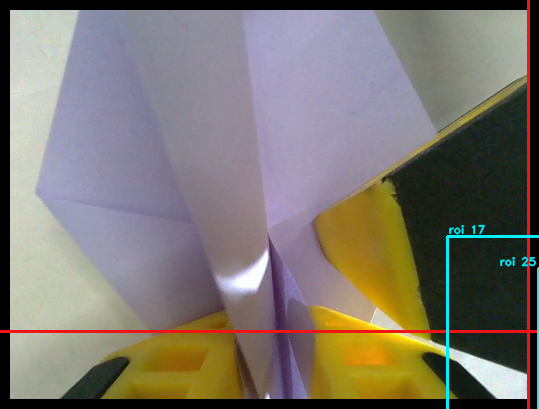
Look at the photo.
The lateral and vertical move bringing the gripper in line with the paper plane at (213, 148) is 0.018 metres to the left and 0.047 metres up.
